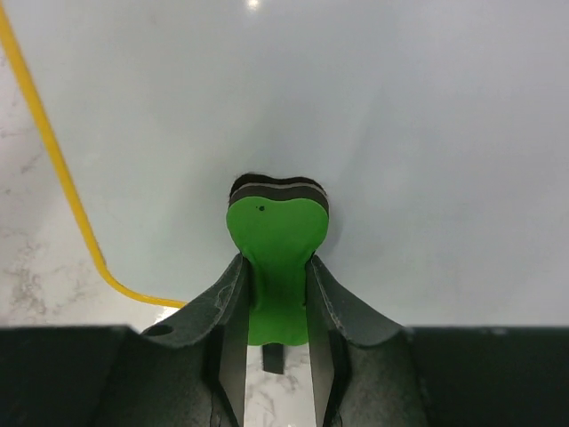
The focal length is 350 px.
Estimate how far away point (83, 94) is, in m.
0.14
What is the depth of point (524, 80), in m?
0.12
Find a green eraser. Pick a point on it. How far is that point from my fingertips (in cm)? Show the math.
Where the fingertips would meet: at (278, 263), depth ≈ 14.9 cm
Green eraser: at (277, 217), depth ≈ 12.7 cm
Ahead = object depth - fingertip depth = 12.7 - 14.9 = -2.2 cm
Right of the fingertips ≈ 0.0 cm
Down from the fingertips ≈ -2.0 cm
Distance = √(ahead² + right² + down²) = √((-2.2)² + 0.0² + (-2.0)²) = 3.0 cm
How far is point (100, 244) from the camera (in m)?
0.18
